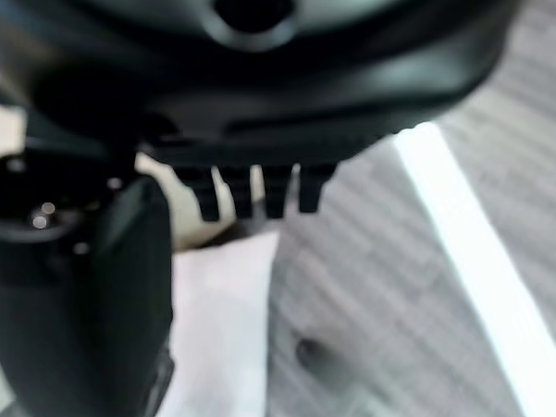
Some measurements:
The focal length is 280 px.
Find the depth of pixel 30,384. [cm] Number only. 7.7
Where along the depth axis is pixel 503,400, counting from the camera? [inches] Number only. 18.3
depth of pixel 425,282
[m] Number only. 0.557
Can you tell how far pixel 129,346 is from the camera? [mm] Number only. 86
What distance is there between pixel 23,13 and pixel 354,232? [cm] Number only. 61.8
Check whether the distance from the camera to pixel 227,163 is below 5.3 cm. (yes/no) No
